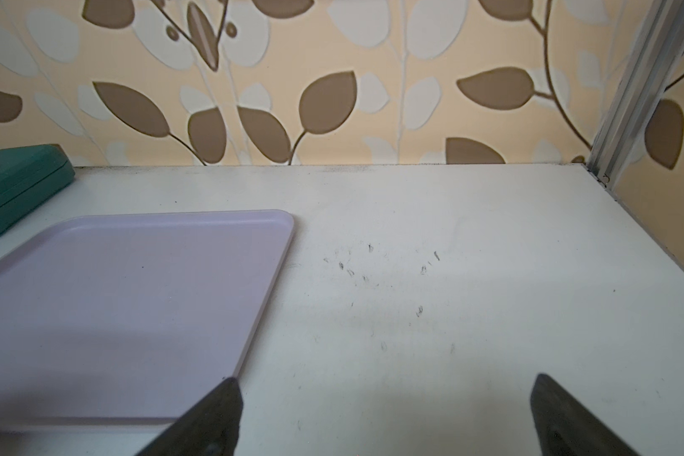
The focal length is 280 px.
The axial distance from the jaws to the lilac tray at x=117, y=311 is 14 centimeters.
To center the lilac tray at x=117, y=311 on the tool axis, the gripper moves 24 centimeters left and 9 centimeters down.
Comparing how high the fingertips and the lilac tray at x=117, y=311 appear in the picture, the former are lower.
